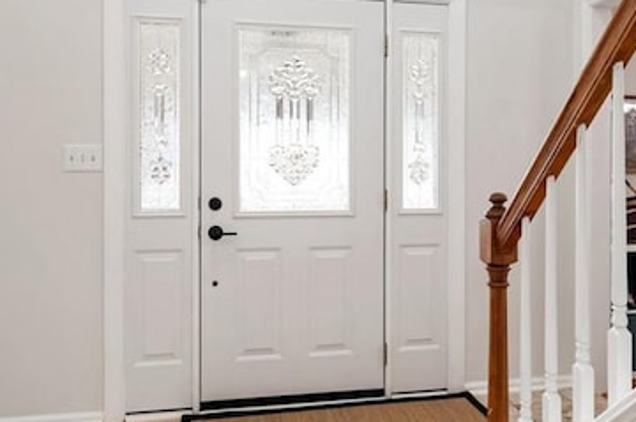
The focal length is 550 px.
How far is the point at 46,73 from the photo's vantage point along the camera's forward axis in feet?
8.46

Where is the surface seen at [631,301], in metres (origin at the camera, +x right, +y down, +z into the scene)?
(1.88, 0.54, 3.25)

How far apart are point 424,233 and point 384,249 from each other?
233 mm

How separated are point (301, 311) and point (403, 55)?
1411 mm

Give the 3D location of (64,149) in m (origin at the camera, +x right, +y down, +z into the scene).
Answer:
(-1.15, -0.29, 2.61)

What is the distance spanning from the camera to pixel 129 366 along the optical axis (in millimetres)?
2714

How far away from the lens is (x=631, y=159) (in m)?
3.26

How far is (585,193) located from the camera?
1195 mm

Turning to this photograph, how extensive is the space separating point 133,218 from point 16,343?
2.46 ft

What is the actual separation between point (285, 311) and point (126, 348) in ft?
2.48

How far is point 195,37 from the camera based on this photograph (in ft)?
8.71

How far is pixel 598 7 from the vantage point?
9.08 feet

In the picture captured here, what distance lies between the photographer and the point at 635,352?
9.79 feet

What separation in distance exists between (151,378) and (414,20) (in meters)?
2.20

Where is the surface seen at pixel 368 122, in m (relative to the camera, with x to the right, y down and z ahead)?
(0.26, -0.46, 2.80)

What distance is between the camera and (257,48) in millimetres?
2733

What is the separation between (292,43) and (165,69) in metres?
0.63

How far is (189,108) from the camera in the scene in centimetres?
268
